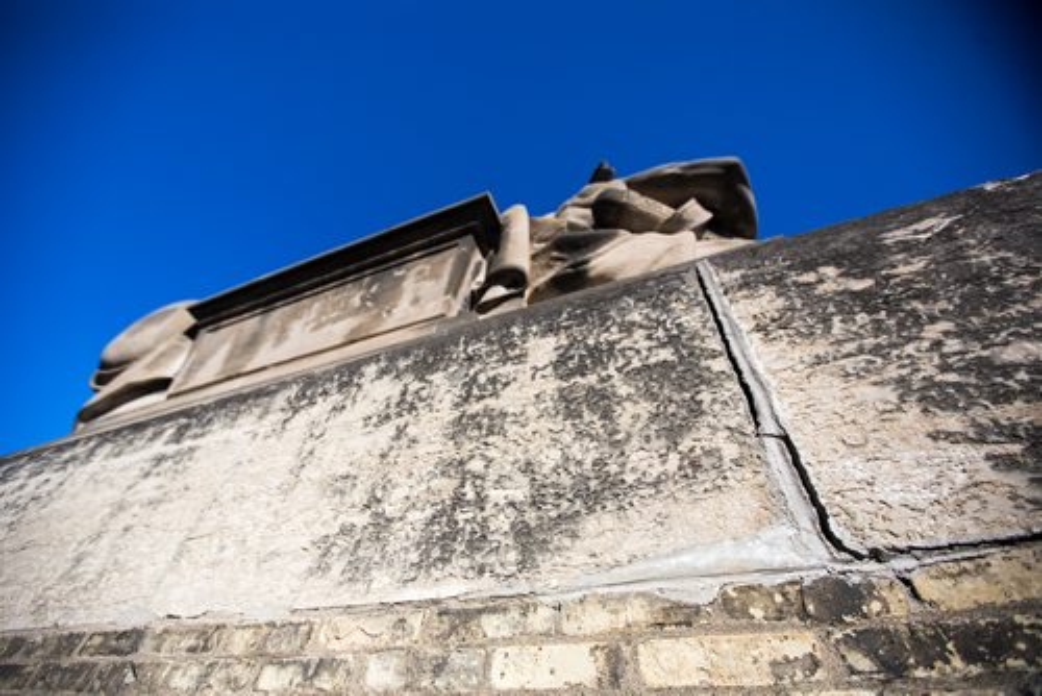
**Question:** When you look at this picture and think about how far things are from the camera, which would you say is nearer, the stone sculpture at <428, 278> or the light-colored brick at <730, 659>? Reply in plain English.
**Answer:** The closer one is the light-colored brick.

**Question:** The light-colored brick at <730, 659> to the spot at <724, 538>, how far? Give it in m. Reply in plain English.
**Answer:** Close to 0.140 m.

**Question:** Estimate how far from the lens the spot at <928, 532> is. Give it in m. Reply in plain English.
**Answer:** Approximately 0.706 m.

